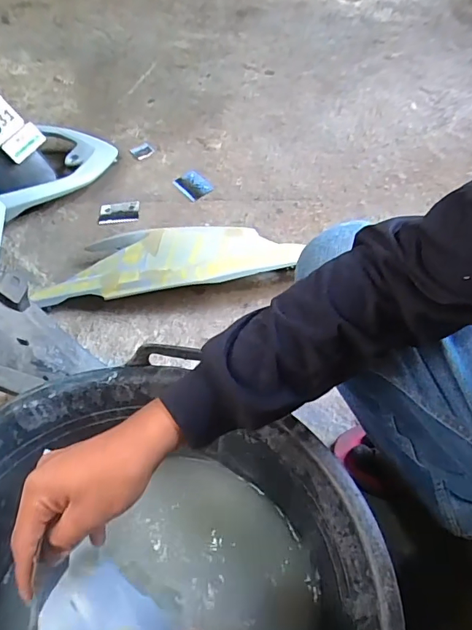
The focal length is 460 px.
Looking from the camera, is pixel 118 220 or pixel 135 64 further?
pixel 135 64

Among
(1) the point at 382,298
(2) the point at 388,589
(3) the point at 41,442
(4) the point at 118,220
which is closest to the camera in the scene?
(1) the point at 382,298

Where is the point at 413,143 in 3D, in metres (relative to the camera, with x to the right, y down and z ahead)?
(0.420, -0.403, 1.111)

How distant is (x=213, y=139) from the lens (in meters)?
1.151

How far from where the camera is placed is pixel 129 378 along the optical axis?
50.9cm

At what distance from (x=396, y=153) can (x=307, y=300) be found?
870 mm

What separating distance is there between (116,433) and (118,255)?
590 mm

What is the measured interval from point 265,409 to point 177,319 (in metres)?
0.536

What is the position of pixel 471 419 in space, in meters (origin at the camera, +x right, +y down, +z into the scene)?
(0.223, 0.099, 0.429)

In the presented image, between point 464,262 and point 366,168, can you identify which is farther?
point 366,168

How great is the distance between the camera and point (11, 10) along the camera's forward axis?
153.2 cm

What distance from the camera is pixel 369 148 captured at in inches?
43.48

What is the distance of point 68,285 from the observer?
2.847ft

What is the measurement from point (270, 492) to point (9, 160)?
876 mm

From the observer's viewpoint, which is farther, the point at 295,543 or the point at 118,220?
the point at 118,220

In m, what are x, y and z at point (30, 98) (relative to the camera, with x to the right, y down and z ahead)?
(-0.540, -0.567, 1.259)

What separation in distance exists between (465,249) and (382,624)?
32.3 centimetres

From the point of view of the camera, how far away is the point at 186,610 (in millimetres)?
481

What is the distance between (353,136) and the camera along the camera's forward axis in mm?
1133

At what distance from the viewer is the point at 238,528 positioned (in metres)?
0.529

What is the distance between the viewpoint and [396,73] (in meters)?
1.303

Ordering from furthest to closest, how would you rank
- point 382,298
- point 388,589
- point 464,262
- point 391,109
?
point 391,109
point 388,589
point 382,298
point 464,262

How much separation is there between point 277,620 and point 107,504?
279 millimetres
